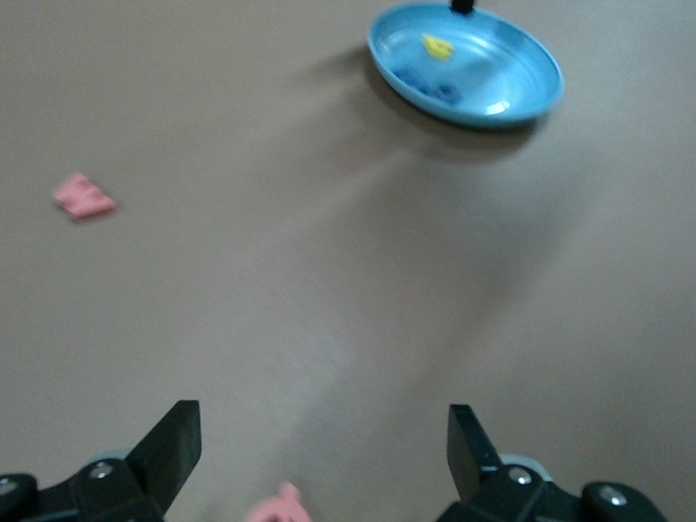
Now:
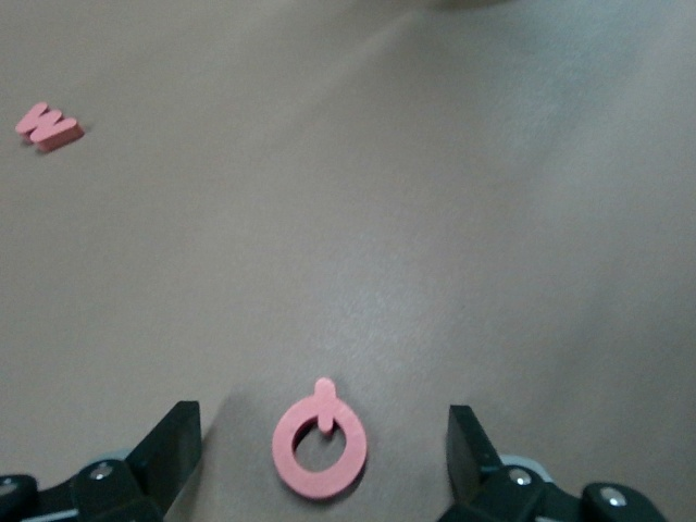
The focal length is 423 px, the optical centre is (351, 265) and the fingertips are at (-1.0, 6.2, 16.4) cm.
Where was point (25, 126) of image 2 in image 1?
[65, 196]
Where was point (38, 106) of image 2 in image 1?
[78, 176]
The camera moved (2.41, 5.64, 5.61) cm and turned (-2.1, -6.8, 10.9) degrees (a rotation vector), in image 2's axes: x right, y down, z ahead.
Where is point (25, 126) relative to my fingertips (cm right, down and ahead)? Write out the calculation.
Match in image 1: (65, 196)
Lens distortion: small
With the camera's turn undone = (65, 196) rotated by (2.1, 6.8, -10.9) degrees = (123, 233)
Disparity in y = 233 - 126 = 107 px
Pixels from centre = 233 - 265 = -32 px
Depth = (focal length * move down - pixels from centre * move ahead) / disparity = (423 * 5.64 - (-32) * 5.61) / 107 = (2385.72 - (-179.52)) / 107 = 2565.24 / 107 = 24.0 cm
Right of the camera ≈ -18.7 cm
Down from the camera ≈ -8.0 cm
Offset = (right, down, depth) - fingertips = (-18.7, -8.0, 24.0) - (-1.0, 6.2, 16.4) = (-17.7, -14.2, 7.6) cm
Between the fingers? no
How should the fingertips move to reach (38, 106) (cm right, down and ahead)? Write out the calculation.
Match in image 1: (78, 176)
Lens distortion: small
With the camera's turn undone = (78, 176) rotated by (2.1, 6.8, -10.9) degrees = (131, 212)
Disparity in y = 212 - 106 = 106 px
Pixels from centre = 212 - 265 = -53 px
Depth = (focal length * move down - pixels from centre * move ahead) / disparity = (423 * 5.64 - (-53) * 5.61) / 106 = (2385.72 - (-297.33)) / 106 = 2683.05 / 106 = 25.3 cm
Right of the camera ≈ -18.9 cm
Down from the camera ≈ -9.7 cm
Offset = (right, down, depth) - fingertips = (-18.9, -9.7, 25.3) - (-1.0, 6.2, 16.4) = (-17.9, -15.9, 8.9) cm
Between the fingers? no
